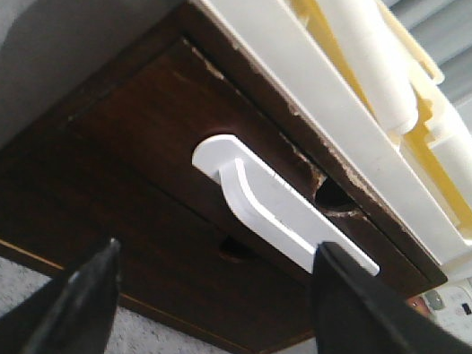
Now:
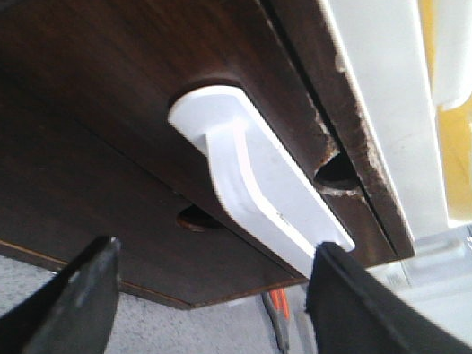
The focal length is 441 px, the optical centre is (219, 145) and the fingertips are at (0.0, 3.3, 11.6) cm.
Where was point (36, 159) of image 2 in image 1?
[113, 205]
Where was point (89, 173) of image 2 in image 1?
[149, 213]
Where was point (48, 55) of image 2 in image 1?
[114, 131]
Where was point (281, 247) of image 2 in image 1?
[288, 247]
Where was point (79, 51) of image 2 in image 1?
[132, 126]
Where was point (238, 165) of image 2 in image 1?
[239, 183]
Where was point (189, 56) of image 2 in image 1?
[196, 119]
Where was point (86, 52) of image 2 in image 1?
[136, 125]
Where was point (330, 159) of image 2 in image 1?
[321, 183]
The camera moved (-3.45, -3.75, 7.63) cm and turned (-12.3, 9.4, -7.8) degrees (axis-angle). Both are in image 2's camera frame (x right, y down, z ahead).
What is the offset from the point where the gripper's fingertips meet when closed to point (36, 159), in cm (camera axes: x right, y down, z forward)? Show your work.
In image 1: (113, 205)
Lens distortion: small
Without the rotation = (113, 205) rotated by (12.3, -9.4, 7.8) degrees = (32, 90)
Parallax in y = 90 − 159 = -69 px
Pixels from centre = 90 − 145 = -55 px
Depth = (focal length × move down − pixels from centre × move ahead) ÷ parallax = (441 × (-3.75) − (-55) × 7.63) ÷ (-69) = (-1653.75 − (-419.65)) ÷ (-69) = -1234.1 ÷ (-69) = 17.9 cm
Right of the camera = (x − centre x) × depth ÷ focal length = (36 − 219) × 17.9 ÷ 441 = -7.4 cm
Down from the camera = (y − centre y) × depth ÷ focal length = (159 − 145) × 17.9 ÷ 441 = 0.6 cm
Offset = (right, down, depth) − fingertips = (-7.4, 0.6, 17.9) − (0.0, 3.3, 11.6) = (-7.4, -2.7, 6.3) cm
Between the fingers? no
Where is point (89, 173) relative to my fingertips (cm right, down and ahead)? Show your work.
In image 1: (149, 213)
Lens distortion: small
Without the rotation = (149, 213) rotated by (12.3, -9.4, 7.8) degrees = (70, 103)
Parallax in y = 103 − 173 = -70 px
Pixels from centre = 103 − 145 = -42 px
Depth = (focal length × move down − pixels from centre × move ahead) ÷ parallax = (441 × (-3.75) − (-42) × 7.63) ÷ (-70) = (-1653.75 − (-320.46)) ÷ (-70) = -1333.29 ÷ (-70) = 19.0 cm
Right of the camera = (x − centre x) × depth ÷ focal length = (89 − 219) × 19.0 ÷ 441 = -5.6 cm
Down from the camera = (y − centre y) × depth ÷ focal length = (173 − 145) × 19.0 ÷ 441 = 1.2 cm
Offset = (right, down, depth) − fingertips = (-5.6, 1.2, 19.0) − (0.0, 3.3, 11.6) = (-5.6, -2.1, 7.4) cm
Between the fingers? no
